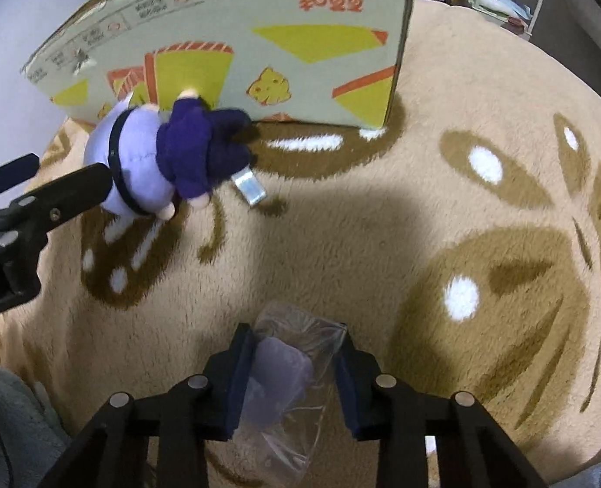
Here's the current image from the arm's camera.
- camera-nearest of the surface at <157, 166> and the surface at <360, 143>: The surface at <157, 166>.
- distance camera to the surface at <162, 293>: 0.140m.
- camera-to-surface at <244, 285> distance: 0.134m.
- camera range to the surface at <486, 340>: 0.107m.
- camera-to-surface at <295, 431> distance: 0.108m.
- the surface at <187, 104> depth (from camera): 0.125m.
